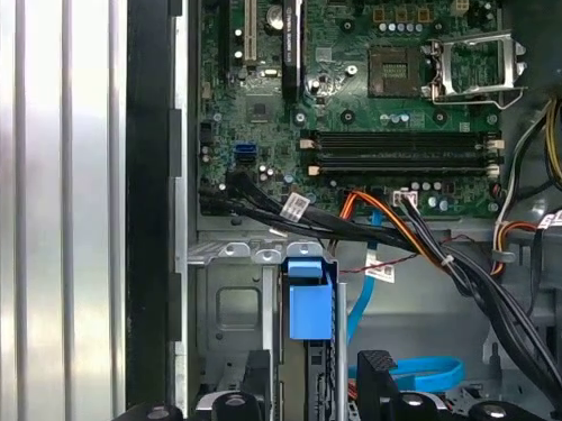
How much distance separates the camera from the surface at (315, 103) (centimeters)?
36.0

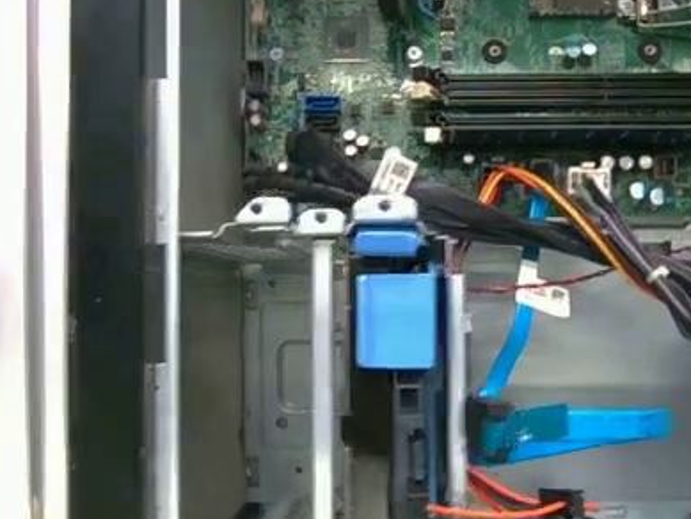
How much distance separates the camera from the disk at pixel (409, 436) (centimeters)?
20.0

